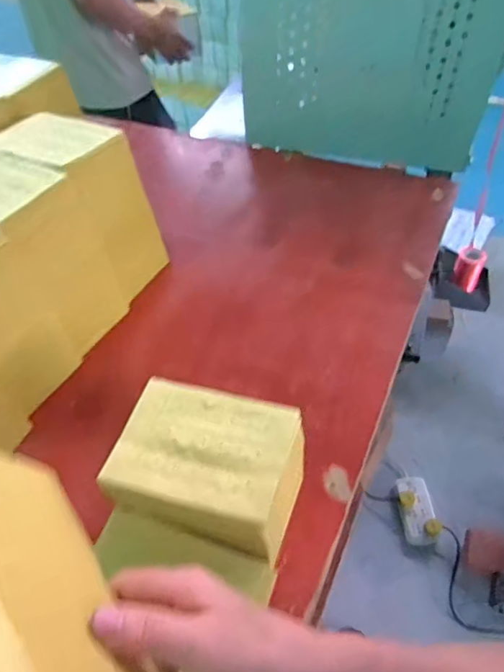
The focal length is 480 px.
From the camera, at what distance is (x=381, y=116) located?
959 millimetres

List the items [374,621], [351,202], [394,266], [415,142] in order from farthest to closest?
[374,621], [415,142], [351,202], [394,266]

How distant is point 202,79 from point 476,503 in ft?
7.749

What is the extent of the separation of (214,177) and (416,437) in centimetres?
102.2

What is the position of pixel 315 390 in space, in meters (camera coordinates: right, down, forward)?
(0.085, 0.074, 0.631)

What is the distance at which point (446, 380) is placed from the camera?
1.520m

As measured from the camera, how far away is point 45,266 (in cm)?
61.5

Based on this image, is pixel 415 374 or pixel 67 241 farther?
pixel 415 374

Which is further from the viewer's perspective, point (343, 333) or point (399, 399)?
point (399, 399)

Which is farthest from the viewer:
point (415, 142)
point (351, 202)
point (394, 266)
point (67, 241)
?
point (415, 142)

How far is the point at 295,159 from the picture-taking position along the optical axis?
102.2 centimetres

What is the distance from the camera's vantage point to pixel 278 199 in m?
0.938

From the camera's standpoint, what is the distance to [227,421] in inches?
18.46

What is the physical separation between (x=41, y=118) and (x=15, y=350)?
338mm

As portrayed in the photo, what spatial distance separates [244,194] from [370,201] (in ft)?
0.803

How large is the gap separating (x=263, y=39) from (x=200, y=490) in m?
0.863

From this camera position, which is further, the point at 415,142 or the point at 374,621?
the point at 374,621

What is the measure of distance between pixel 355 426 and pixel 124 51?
4.699 ft

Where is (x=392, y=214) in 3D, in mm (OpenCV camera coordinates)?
(242, -204, 847)

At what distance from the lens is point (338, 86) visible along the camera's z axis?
952mm

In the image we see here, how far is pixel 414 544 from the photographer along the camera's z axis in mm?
1317

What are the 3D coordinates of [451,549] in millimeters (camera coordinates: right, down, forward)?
(570, 608, 1278)

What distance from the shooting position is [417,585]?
4.084 ft
